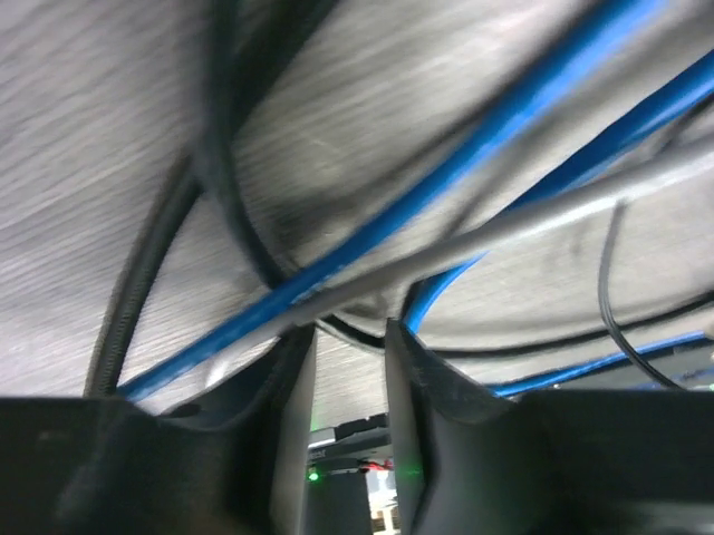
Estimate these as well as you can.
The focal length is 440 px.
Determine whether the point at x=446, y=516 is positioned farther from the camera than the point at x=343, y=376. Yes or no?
No
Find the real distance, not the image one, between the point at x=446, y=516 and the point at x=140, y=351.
12.7 centimeters
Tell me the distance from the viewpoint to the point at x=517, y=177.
10.1 centimeters
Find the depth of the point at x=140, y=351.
15.1 centimeters
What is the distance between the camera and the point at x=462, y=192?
10.3 centimeters
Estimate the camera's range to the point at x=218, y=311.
13.5 centimeters
